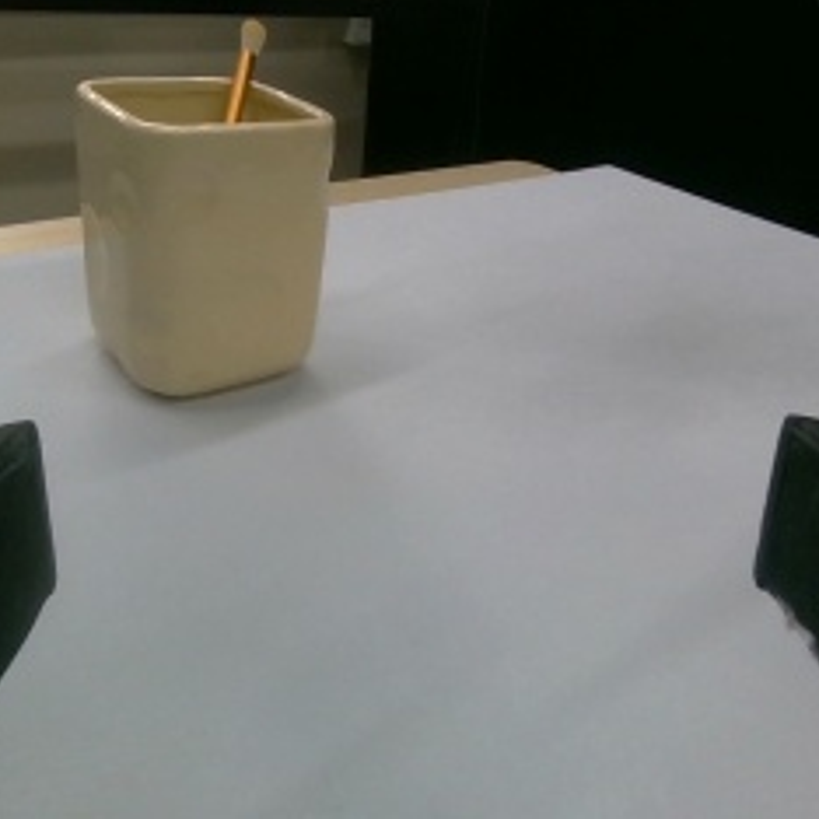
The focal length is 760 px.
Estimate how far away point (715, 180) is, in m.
1.11
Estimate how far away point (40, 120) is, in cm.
141.7
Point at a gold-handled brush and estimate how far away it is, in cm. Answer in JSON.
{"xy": [253, 33], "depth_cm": 32.2}
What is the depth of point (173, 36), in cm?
150.2
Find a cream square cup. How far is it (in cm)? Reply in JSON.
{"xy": [201, 187], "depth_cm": 26.0}
